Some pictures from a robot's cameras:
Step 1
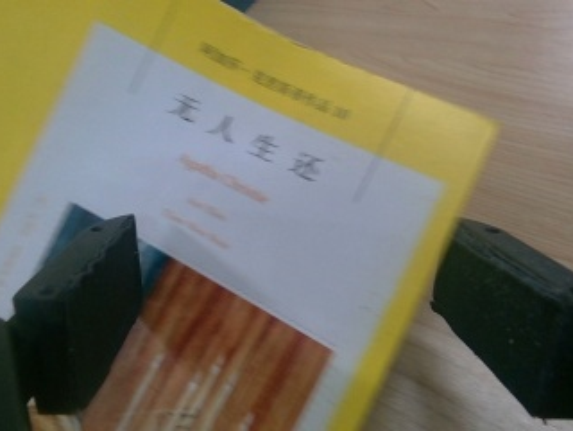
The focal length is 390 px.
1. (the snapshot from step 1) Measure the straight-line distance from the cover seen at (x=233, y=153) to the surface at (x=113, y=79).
Close to 38 mm.
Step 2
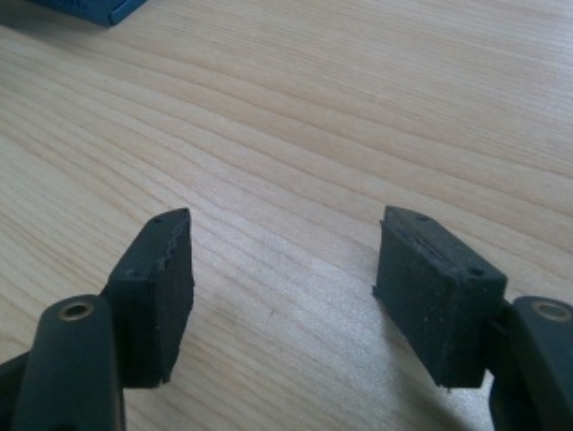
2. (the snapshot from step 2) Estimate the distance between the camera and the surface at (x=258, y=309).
That's 111 mm.
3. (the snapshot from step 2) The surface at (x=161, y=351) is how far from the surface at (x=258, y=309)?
That's roughly 44 mm.
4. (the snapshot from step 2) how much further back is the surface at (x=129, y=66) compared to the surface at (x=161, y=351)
That's about 115 mm.
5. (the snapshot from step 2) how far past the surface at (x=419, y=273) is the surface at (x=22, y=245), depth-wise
The surface at (x=22, y=245) is 55 mm farther back.
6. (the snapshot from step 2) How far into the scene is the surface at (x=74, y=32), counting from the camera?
Maybe 210 mm.
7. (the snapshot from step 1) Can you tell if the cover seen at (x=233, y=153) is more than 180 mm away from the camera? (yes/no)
no
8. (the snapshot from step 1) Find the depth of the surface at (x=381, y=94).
Around 101 mm.
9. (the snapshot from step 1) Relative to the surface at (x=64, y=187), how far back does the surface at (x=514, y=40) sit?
Around 111 mm, I think.
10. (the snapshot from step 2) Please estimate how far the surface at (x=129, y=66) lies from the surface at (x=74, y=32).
About 60 mm.
